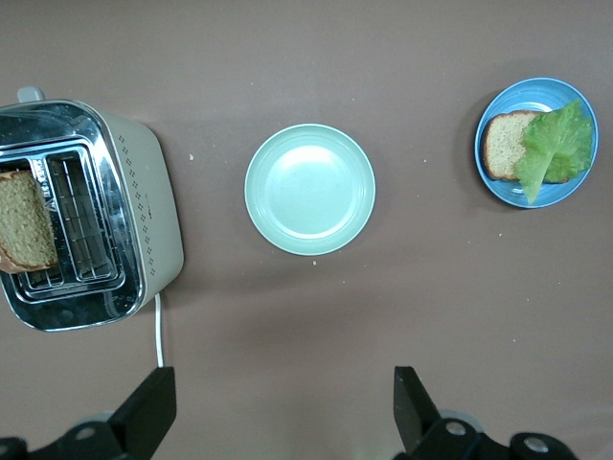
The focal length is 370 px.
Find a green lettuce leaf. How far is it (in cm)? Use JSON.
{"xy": [556, 145], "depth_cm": 55.1}
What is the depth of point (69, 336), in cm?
60.0
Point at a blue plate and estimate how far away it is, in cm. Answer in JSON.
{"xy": [535, 90], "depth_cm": 57.2}
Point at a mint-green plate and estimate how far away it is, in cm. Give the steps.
Position in the image: (310, 189)
Endpoints: (244, 189), (375, 189)
Span in the image = 375 - 244 = 131 px
True span ≈ 20.0 cm
Distance = focal length · true span / span in the image = 370 · 20.0 / 131 = 56.5 cm
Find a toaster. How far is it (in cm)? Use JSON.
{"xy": [152, 220], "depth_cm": 46.3}
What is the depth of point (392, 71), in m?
0.566
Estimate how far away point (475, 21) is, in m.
0.562
